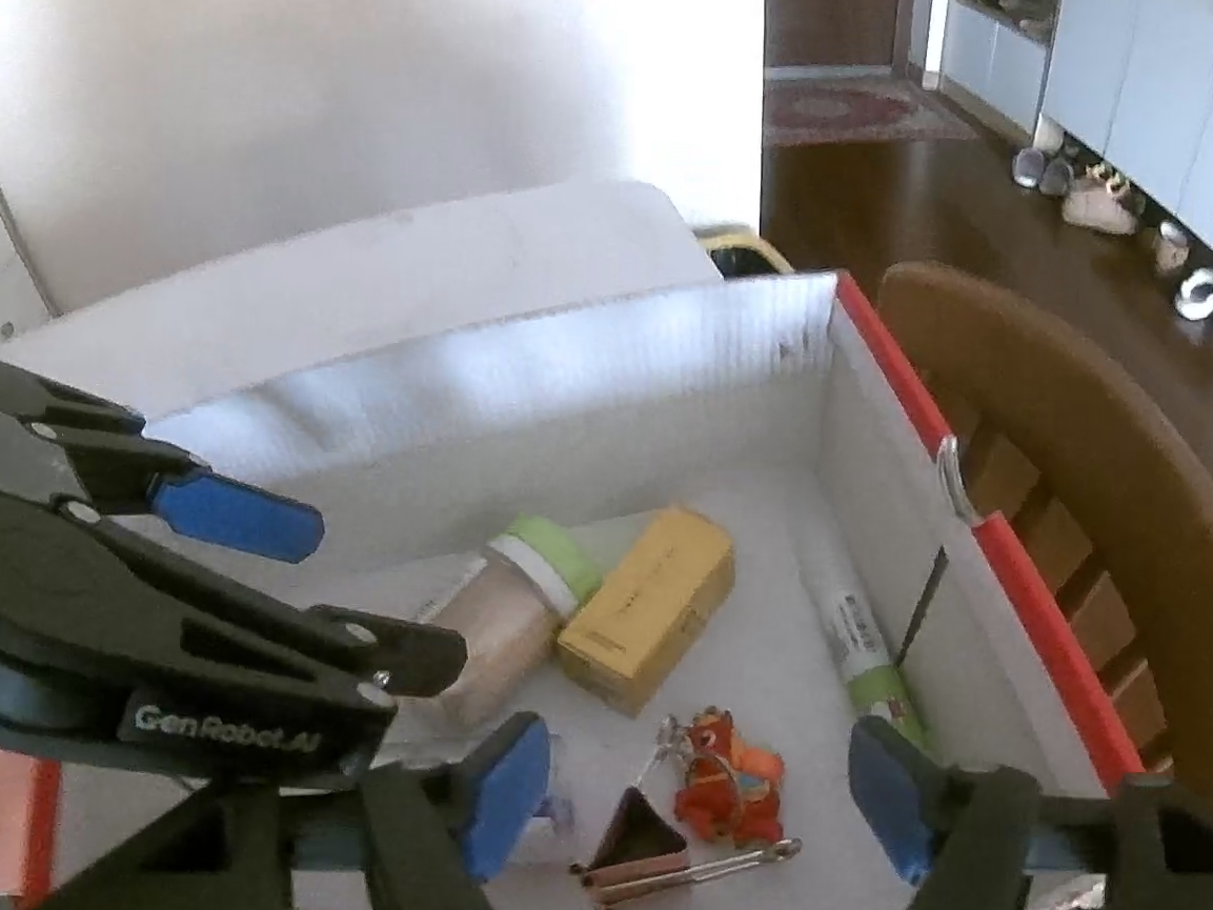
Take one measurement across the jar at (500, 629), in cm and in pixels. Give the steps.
Physical span ≈ 3.7 cm
Endpoints: (458, 588), (538, 666)
Apparent span = sqrt((538 - 458)^2 + (666 - 588)^2) = 112 px
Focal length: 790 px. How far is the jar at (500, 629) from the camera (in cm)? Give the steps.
Distance from the camera = focal length * physical span / apparent span = 790 * 3.7 / 112 = 26.1 cm
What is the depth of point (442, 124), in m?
0.975
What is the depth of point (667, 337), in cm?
25.4
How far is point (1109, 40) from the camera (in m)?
1.503
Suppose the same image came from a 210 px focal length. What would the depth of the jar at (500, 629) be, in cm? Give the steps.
Distance from the camera = focal length * physical span / apparent span = 210 * 3.7 / 112 = 6.9 cm
